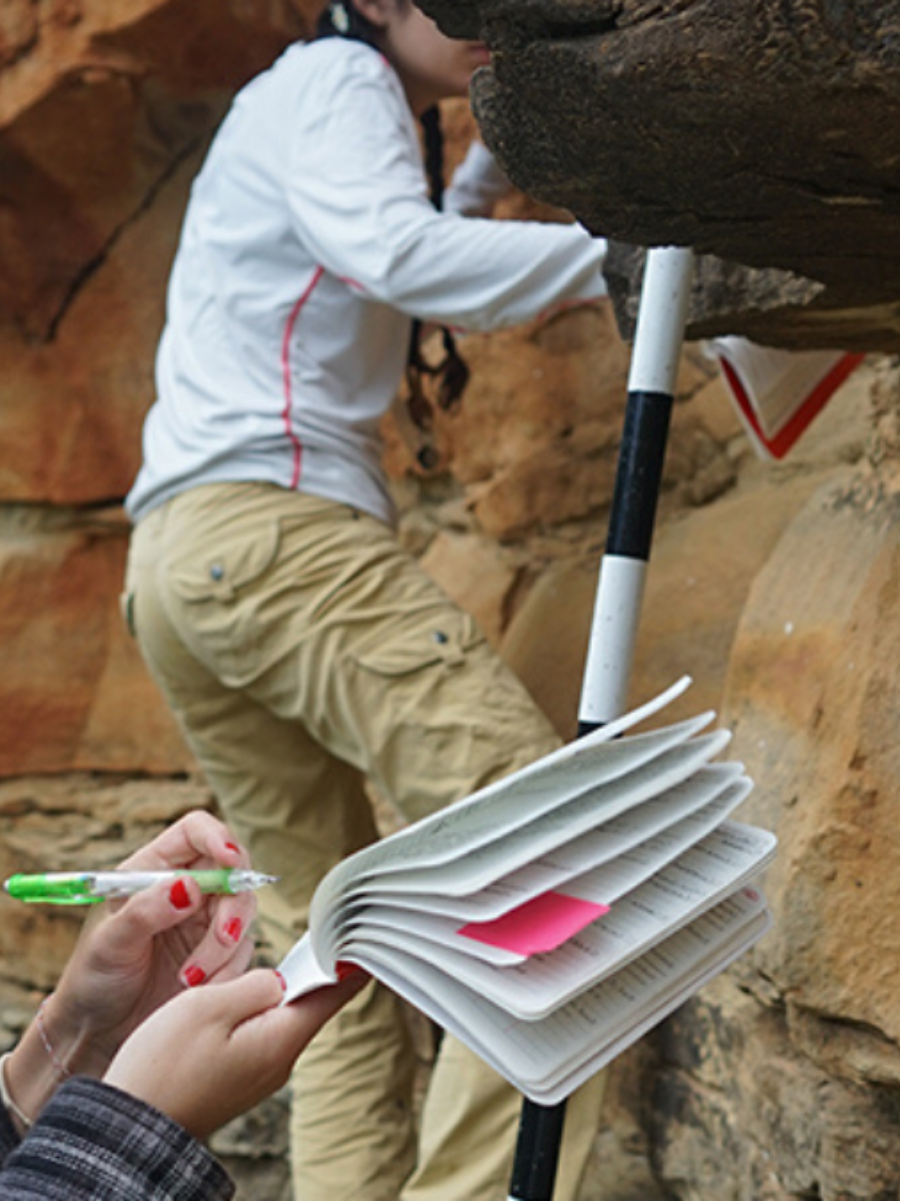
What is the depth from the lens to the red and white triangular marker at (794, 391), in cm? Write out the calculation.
Edge pixels: (709, 356), (864, 356)
True size across the line of sight ≈ 17.8 cm
Size in the image = 864 − 709 = 155 px
Focal length ≈ 1910 px
Distance from the camera = focal length × true size ÷ size in the image = 1910 × 17.8 ÷ 155 = 219.3 cm
